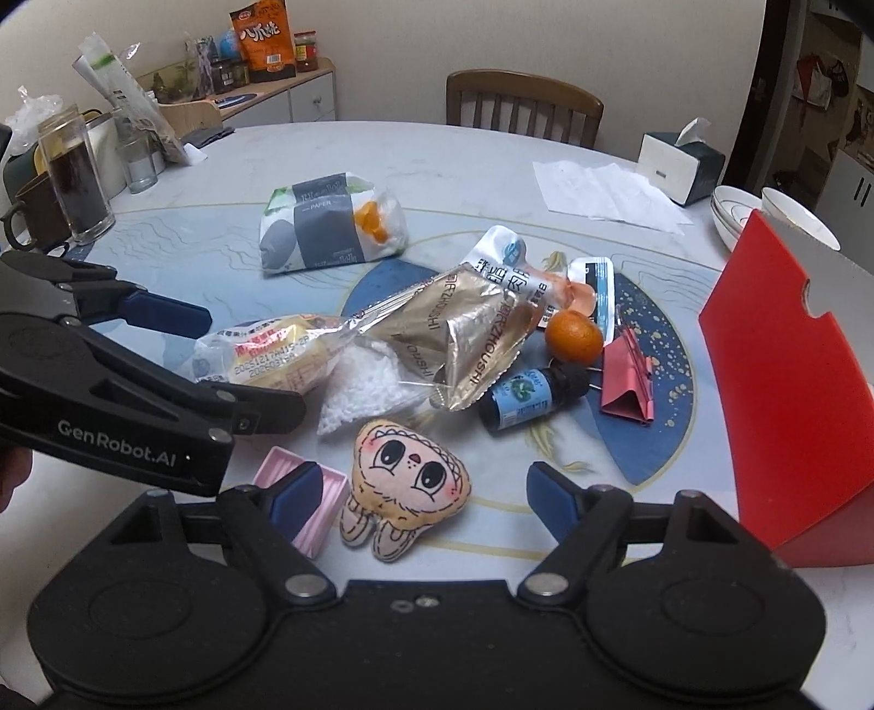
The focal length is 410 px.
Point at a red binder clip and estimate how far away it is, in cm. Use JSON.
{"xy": [629, 377], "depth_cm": 20.5}
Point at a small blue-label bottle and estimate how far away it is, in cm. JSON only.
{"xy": [530, 396], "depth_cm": 19.7}
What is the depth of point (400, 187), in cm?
39.5
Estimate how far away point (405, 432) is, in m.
0.17
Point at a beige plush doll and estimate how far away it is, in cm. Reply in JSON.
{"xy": [407, 481], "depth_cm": 15.8}
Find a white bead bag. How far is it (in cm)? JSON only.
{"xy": [366, 394], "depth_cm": 19.3}
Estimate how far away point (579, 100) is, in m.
0.86
